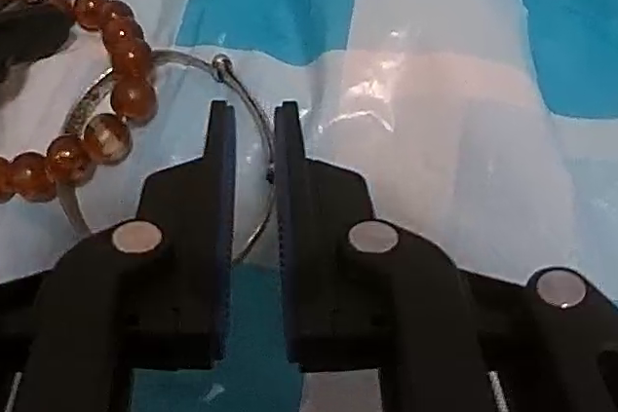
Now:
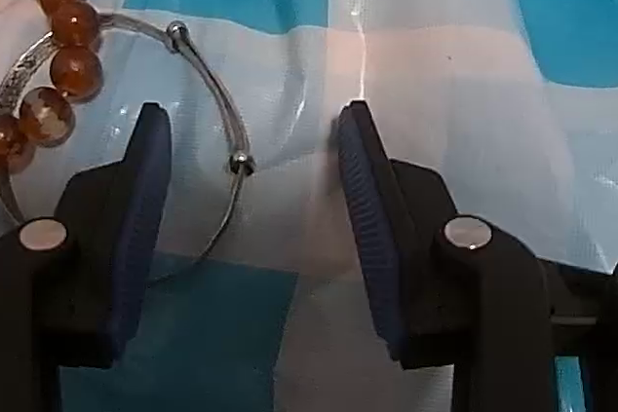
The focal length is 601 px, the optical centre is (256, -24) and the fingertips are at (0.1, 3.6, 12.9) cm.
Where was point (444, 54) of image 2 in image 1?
[458, 88]
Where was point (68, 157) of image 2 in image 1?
[130, 171]
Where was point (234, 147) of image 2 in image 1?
[269, 160]
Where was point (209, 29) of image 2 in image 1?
[249, 61]
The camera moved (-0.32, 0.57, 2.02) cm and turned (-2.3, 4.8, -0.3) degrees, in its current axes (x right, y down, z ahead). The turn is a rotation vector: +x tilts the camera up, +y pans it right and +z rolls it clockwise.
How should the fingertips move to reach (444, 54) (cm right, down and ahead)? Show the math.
In image 1: (458, 88)
Lens distortion: too large to triangulate
Depth ≈ 12.3 cm
Right of the camera ≈ 4.0 cm
Down from the camera ≈ 1.6 cm
From the fingertips = (right, down, depth) - fingertips = (4.0, 1.6, 12.3) - (0.1, 3.6, 12.9) = (3.9, -2.0, -0.6) cm
Is that point where the fingertips would close? no
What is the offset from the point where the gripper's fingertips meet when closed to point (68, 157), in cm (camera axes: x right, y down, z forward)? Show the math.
In image 1: (130, 171)
Lens distortion: too large to triangulate
Depth ≈ 12.3 cm
Right of the camera ≈ -4.1 cm
Down from the camera ≈ 4.0 cm
From the fingertips = (right, down, depth) - fingertips = (-4.1, 4.0, 12.3) - (0.1, 3.6, 12.9) = (-4.2, 0.4, -0.6) cm
Is that point where the fingertips would close? maybe
